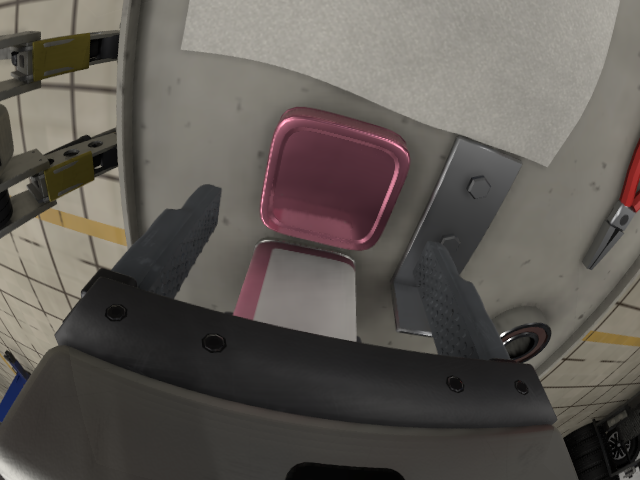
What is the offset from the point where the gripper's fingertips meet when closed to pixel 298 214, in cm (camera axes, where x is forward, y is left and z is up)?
(4.3, 1.4, 1.1)

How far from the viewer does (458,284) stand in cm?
12.3

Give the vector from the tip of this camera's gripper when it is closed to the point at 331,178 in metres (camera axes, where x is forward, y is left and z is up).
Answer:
(0.027, -0.005, 0.030)

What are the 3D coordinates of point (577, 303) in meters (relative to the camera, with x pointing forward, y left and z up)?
(0.253, -0.254, -0.063)

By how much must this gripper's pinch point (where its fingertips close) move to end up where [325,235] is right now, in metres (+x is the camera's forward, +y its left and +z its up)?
(0.050, -0.002, -0.001)

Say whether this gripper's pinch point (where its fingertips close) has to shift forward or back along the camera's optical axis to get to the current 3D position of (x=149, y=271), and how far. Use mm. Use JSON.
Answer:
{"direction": "back", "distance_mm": 67}

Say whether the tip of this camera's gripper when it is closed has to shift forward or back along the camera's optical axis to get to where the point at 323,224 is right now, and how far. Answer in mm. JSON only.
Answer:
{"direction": "forward", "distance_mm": 46}

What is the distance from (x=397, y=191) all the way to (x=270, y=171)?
0.07m

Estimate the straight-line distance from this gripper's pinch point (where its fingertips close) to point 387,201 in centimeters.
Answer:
5.2

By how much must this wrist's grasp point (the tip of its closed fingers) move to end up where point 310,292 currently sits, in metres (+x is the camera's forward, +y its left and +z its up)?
(0.041, 0.007, -0.035)

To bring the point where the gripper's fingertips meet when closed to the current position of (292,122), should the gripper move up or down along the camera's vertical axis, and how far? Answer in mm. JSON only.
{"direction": "up", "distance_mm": 56}

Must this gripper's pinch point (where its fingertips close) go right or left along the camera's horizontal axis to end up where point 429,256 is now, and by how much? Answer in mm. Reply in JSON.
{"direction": "right", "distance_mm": 49}

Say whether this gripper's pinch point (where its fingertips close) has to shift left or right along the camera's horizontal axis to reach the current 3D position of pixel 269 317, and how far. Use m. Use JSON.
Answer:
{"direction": "left", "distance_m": 0.028}

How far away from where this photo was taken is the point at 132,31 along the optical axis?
140mm

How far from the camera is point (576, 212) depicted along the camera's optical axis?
0.644 feet

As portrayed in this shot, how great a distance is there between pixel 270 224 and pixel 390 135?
3.46 inches

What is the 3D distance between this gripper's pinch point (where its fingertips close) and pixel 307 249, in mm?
73

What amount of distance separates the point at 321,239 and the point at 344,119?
74mm

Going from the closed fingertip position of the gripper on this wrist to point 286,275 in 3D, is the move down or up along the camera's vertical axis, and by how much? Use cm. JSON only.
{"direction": "down", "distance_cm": 2.5}

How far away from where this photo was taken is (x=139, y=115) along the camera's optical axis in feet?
0.58
